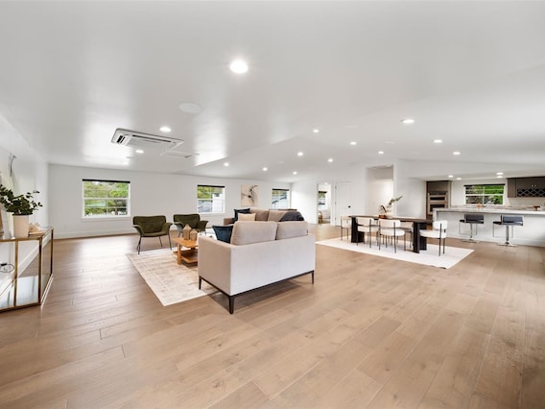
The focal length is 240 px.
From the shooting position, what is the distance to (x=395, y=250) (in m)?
5.39

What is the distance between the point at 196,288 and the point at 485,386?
2.86m

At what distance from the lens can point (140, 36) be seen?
1439 mm

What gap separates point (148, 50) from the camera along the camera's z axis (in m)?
1.58

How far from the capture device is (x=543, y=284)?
340 cm

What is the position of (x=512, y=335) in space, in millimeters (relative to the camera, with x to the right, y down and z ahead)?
(2147, 1170, 2144)

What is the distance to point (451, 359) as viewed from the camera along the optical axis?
180 centimetres

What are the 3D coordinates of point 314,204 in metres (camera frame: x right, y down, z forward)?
(2.05, 0.02, 11.62)

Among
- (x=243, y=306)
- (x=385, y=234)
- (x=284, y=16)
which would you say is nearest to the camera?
(x=284, y=16)

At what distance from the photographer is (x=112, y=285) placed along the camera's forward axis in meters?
3.20

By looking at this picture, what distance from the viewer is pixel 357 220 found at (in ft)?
20.1

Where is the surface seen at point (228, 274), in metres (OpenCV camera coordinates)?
(-0.46, 0.74, 2.49)

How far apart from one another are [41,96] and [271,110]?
2311mm

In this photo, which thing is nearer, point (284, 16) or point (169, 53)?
point (284, 16)

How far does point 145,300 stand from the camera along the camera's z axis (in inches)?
109

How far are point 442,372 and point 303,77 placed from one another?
244 centimetres

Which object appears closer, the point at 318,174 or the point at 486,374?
the point at 486,374

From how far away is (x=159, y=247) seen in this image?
18.7 feet

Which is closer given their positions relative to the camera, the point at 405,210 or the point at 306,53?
the point at 306,53

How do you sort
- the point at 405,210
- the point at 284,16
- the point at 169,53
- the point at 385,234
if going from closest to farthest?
the point at 284,16
the point at 169,53
the point at 385,234
the point at 405,210

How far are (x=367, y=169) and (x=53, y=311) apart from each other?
9417 millimetres

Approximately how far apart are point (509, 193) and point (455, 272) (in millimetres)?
6621

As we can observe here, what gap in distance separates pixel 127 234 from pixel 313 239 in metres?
6.99
